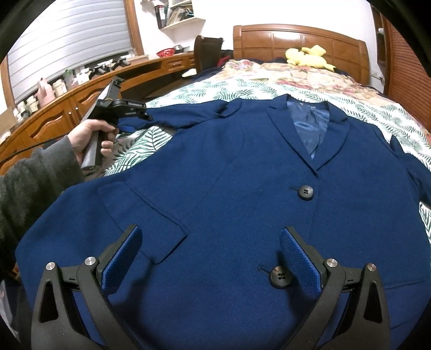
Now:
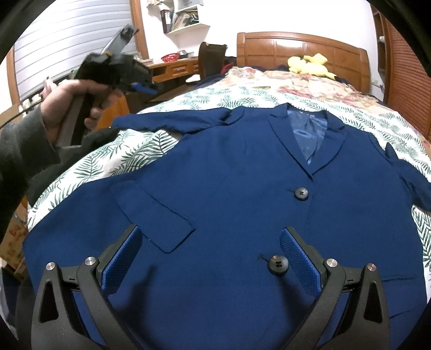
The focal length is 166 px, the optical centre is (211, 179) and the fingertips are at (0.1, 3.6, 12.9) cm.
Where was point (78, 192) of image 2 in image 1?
[66, 194]
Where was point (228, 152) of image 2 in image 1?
[224, 146]
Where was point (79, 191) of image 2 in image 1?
[68, 194]
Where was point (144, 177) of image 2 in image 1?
[135, 177]
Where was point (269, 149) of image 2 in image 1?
[268, 143]
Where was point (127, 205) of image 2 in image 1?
[116, 208]
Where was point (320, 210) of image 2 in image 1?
[324, 208]
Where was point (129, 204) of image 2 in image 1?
[117, 206]
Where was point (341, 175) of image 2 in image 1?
[347, 171]
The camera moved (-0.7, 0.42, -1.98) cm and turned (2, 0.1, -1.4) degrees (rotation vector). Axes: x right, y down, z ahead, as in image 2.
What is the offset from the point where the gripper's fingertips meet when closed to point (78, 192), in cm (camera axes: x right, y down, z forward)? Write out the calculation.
Same point in image 1: (66, 194)
Lens distortion: too large to triangulate
Depth by eye ≈ 16.5 cm
Right of the camera ≈ -17.4 cm
Down from the camera ≈ 1.6 cm
From the fingertips = (right, down, depth) − fingertips = (-17.4, 1.6, 16.5) − (0.1, 3.6, 12.9) = (-17.5, -2.0, 3.6) cm
If I closed now, would that point be between the fingertips? no
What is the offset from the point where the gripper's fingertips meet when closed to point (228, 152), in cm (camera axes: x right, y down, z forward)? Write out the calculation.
Same point in image 1: (224, 146)
Lens distortion: small
With the camera's turn undone = (224, 146) rotated by (-2, -0.1, 1.4) degrees = (224, 152)
Disparity in x = 224 − 228 = -4 px, too small to triangulate
Depth by eye ≈ 27.6 cm
Right of the camera = (x − centre x) × depth / focal length = (228 − 211) × 27.6 / 166 = 2.8 cm
Down from the camera = (y − centre y) × depth / focal length = (152 − 179) × 27.6 / 166 = -4.5 cm
From the fingertips = (right, down, depth) − fingertips = (2.8, -4.5, 27.6) − (0.1, 3.6, 12.9) = (2.7, -8.1, 14.7) cm
If I closed now, would that point be between the fingertips? no
